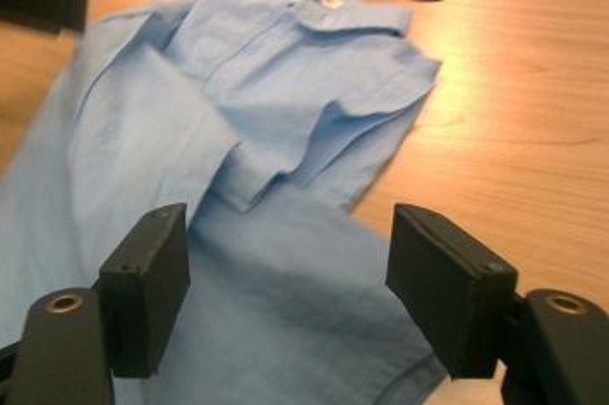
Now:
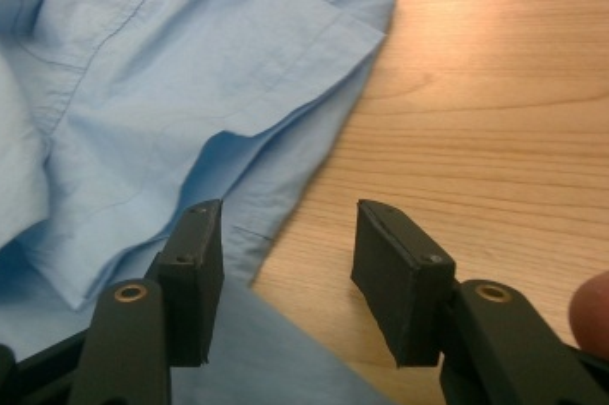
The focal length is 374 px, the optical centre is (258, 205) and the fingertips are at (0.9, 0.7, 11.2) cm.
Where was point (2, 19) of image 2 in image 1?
[152, 34]
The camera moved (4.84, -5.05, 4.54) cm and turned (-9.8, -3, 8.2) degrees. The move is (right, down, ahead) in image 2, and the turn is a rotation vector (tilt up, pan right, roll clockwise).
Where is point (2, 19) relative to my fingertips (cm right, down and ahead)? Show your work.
Match in image 1: (152, 34)
Lens distortion: small
Without the rotation = (152, 34) rotated by (9.8, 3, -8.2) degrees = (134, -29)
Parallax in x = 134 - 2 = 132 px
Pixels from centre = 134 - 258 = -124 px
Depth = (focal length * move right - pixels from centre * move ahead) / parallax = (374 * 4.84 - (-124) * 4.54) / 132 = (1810.16 - (-562.96)) / 132 = 2373.12 / 132 = 18.0 cm
Right of the camera = (x - centre x) * depth / focal length = (2 - 258) * 18.0 / 374 = -12.3 cm
Down from the camera = (y - centre y) * depth / focal length = (19 - 205) * 18.0 / 374 = -9.0 cm
Offset = (right, down, depth) - fingertips = (-12.3, -9.0, 18.0) - (0.9, 0.7, 11.2) = (-13.2, -9.7, 6.8) cm
Between the fingers? no
